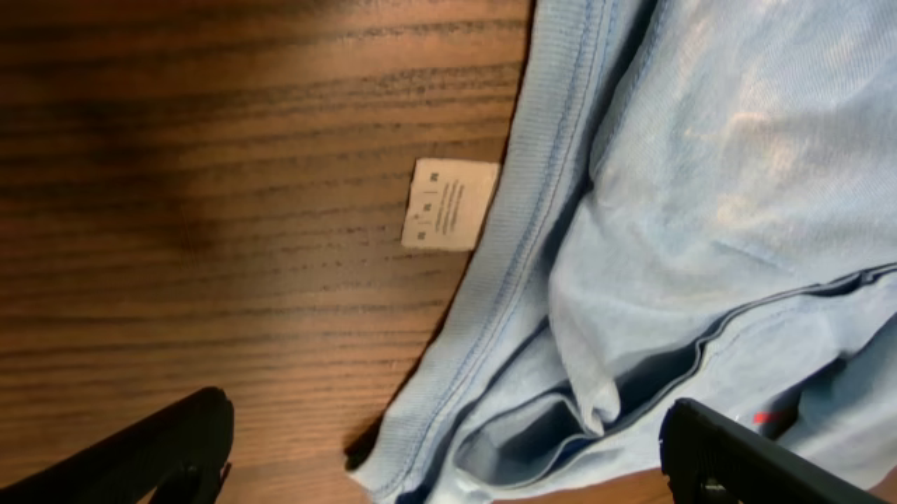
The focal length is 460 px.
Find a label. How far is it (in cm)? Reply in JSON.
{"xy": [453, 184], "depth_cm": 12.3}
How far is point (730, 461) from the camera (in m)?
0.073
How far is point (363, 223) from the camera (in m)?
0.122
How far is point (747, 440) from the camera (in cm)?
7.3
